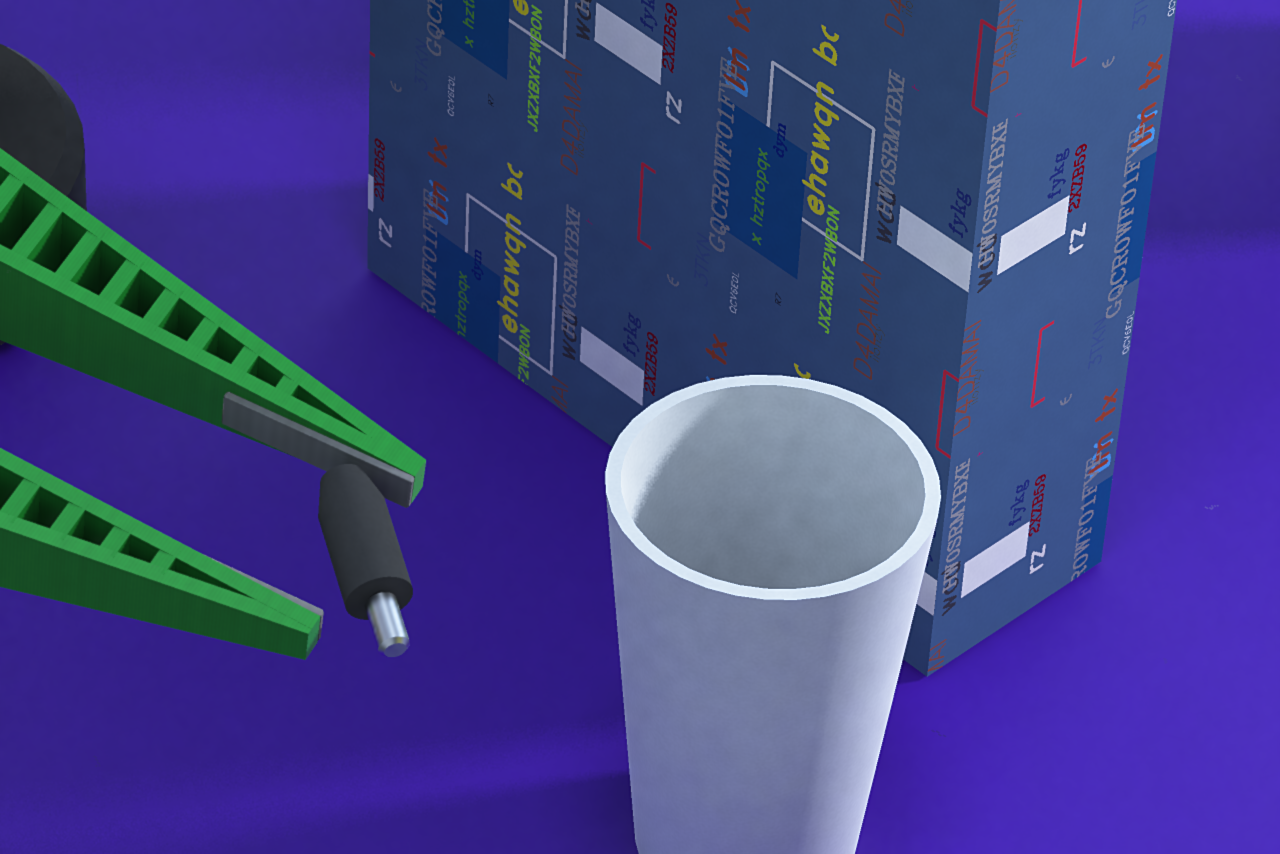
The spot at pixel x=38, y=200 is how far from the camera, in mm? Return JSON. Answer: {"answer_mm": 935}
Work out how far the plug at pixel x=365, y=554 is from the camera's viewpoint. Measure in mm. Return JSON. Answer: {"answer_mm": 898}
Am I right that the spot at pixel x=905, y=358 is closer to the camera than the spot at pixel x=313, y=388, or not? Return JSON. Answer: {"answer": false}
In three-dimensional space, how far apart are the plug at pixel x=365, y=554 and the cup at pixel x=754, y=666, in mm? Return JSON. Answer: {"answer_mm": 148}
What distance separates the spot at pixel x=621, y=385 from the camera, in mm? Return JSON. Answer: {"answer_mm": 1176}
